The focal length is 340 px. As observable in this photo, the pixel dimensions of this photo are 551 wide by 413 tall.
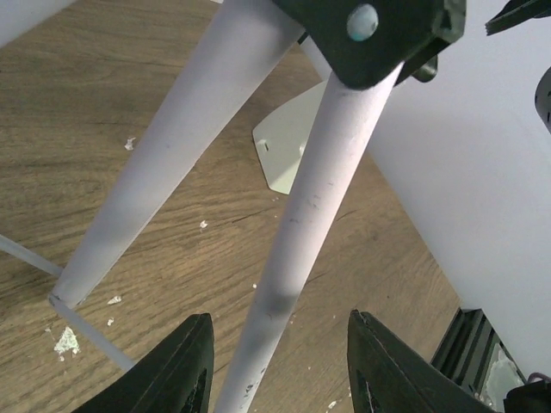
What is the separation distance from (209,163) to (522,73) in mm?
552

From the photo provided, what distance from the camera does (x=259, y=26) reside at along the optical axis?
0.077 meters

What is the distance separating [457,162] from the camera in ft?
2.151

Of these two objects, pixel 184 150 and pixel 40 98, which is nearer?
pixel 184 150

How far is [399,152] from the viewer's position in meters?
0.720

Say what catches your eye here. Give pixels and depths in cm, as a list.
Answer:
- tripod leg (301,224): 8.6 cm

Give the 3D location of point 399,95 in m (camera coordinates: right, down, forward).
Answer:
(0.250, -0.237, 0.699)

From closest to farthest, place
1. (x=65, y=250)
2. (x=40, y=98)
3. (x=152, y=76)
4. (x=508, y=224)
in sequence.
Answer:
(x=65, y=250) → (x=40, y=98) → (x=152, y=76) → (x=508, y=224)

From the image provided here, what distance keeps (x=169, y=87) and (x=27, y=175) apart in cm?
21.0

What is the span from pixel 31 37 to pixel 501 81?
0.690m

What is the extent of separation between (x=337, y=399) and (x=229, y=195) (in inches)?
10.01

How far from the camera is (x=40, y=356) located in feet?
0.731

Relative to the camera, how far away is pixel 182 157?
10.9 cm

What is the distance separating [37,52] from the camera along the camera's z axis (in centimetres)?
33.1

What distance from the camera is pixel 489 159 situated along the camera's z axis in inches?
24.51

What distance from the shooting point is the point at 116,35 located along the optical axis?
0.411 m

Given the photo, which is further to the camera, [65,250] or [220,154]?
[220,154]

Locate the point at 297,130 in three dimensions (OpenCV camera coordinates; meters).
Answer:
(0.023, -0.100, 0.426)
